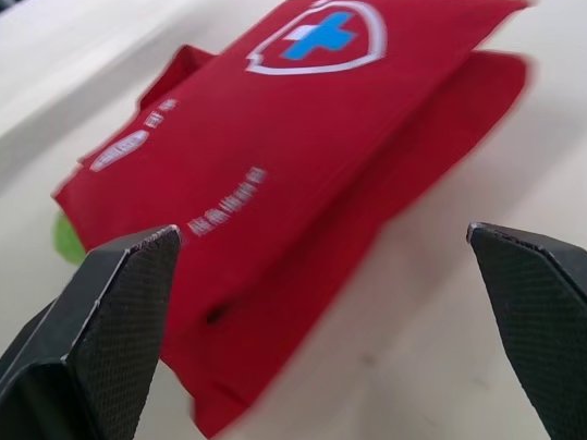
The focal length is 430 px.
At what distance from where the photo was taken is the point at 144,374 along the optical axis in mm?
75

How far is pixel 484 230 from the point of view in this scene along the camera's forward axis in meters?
0.10

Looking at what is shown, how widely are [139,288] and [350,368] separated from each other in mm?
94

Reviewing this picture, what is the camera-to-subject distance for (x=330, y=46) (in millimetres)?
186

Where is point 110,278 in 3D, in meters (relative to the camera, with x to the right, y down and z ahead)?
(-0.029, 0.009, 0.067)

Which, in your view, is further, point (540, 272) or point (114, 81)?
point (114, 81)

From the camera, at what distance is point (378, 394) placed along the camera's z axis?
139 millimetres

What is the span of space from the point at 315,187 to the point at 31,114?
34.8 centimetres

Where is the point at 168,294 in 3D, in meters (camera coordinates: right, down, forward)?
(-0.027, 0.016, 0.092)

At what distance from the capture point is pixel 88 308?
61mm

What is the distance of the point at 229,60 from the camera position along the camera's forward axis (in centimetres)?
21.2

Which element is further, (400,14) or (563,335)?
(400,14)

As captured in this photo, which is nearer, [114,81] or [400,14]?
[400,14]

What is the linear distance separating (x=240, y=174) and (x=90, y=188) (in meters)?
0.08

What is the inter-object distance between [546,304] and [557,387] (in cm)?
1.3

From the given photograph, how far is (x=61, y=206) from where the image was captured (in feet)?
0.65

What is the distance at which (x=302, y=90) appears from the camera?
0.567 feet

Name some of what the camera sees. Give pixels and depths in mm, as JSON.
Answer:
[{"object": "pouch", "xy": [277, 161], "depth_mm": 153}]
